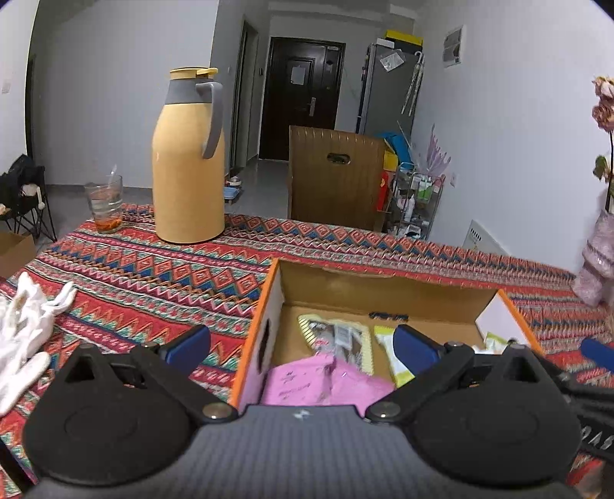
Q1. Does the surface at <127, 179> lie farther from the camera than the red patterned tablecloth at <153, 269>? Reply YES or NO.
A1. YES

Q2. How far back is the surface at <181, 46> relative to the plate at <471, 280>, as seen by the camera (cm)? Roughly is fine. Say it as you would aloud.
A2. not in frame

Q3. Can you estimate how far the surface at <260, 202> is from the surface at <127, 105> (cm)? Roughly is fine. Say it as you would aloud.
A3. one hundred seventy-eight centimetres

Q4. What's the camera depth reading for the surface at <336, 286> (cm)? Roughly is fine. Say it as you would aloud.
A4. thirty-six centimetres

